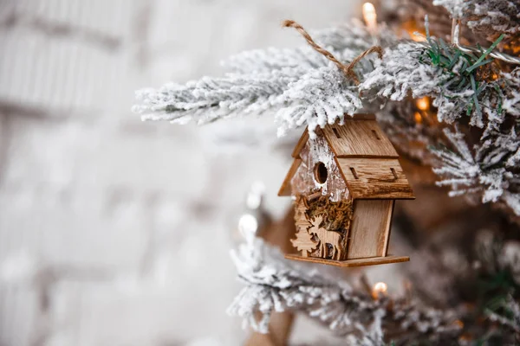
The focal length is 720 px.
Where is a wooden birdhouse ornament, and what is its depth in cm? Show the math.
Location: (346, 194)
Edge pixels: (339, 265), (351, 118)
Size in pixels = sqrt((351 - 339)**2 + (265 - 118)**2) = 147 px
Physical size ~ 9.0 cm
Depth = focal length * physical size / size in pixels = 720 * 9.0 / 147 = 44.1 cm
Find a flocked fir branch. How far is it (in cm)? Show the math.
Location: (273, 84)
Edge pixels: (138, 112), (395, 40)
Size in pixels = sqrt((395 - 138)**2 + (112 - 40)**2) = 267 px
Physical size ~ 15.9 cm
Depth = focal length * physical size / size in pixels = 720 * 15.9 / 267 = 42.9 cm
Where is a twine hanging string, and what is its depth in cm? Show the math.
Location: (329, 54)
Edge pixels: (282, 25), (381, 58)
Size in pixels = sqrt((381 - 282)**2 + (58 - 25)**2) = 104 px
Physical size ~ 6.2 cm
Depth = focal length * physical size / size in pixels = 720 * 6.2 / 104 = 42.9 cm
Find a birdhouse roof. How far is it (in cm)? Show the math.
Location: (360, 159)
Edge pixels: (301, 138), (412, 190)
Size in pixels = sqrt((412 - 301)**2 + (190 - 138)**2) = 123 px
Physical size ~ 7.4 cm
Depth = focal length * physical size / size in pixels = 720 * 7.4 / 123 = 43.3 cm
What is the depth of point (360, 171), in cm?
42.3
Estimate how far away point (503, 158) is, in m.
0.434
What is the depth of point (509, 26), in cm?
41.1
